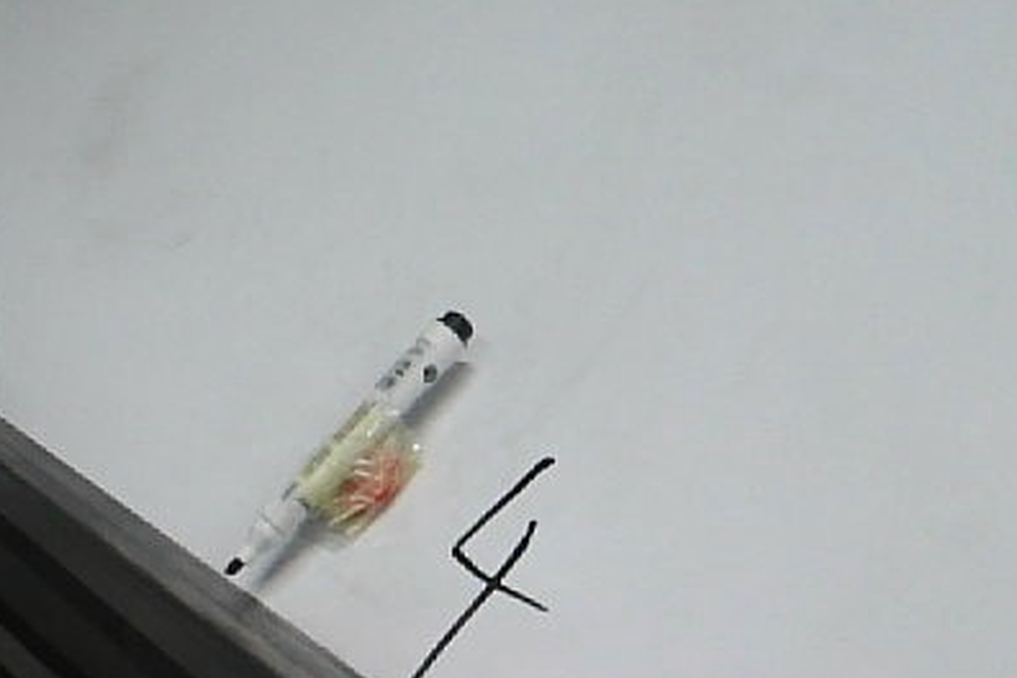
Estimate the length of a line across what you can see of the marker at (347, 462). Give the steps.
Actual span ≈ 12.4 cm
Endpoints: (254, 567), (469, 325)
Span in the image = sqrt((469 - 254)^2 + (567 - 325)^2) = 324 px
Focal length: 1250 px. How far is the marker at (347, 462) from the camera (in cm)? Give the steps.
Depth = focal length * actual span / span in the image = 1250 * 12.4 / 324 = 47.8 cm
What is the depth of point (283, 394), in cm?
53.3
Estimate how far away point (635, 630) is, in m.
0.39
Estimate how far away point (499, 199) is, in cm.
52.2
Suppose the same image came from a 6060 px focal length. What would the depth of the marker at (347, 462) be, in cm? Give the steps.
Depth = focal length * actual span / span in the image = 6060 * 12.4 / 324 = 231.9 cm
